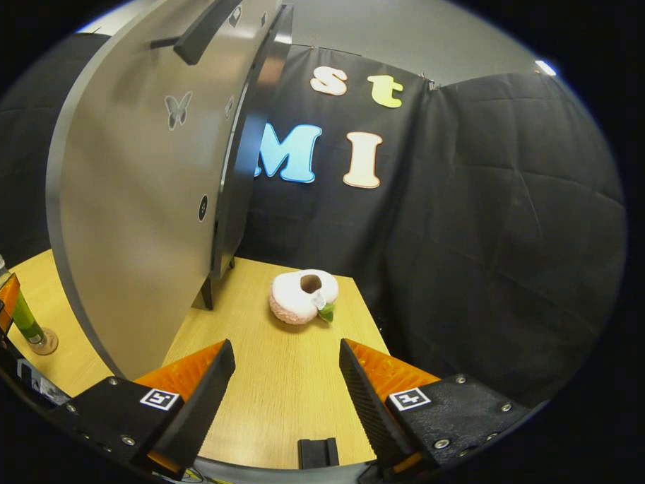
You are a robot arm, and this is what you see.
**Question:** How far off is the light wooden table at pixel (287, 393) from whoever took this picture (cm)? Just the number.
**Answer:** 31

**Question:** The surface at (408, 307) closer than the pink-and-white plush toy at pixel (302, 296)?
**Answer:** No.

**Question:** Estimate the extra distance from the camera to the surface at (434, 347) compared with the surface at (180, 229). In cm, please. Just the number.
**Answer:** 47

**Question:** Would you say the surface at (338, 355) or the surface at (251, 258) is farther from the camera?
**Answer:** surface at (251, 258)

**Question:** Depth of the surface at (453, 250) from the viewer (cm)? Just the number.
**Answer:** 74

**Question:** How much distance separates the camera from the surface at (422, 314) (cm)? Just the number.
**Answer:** 78

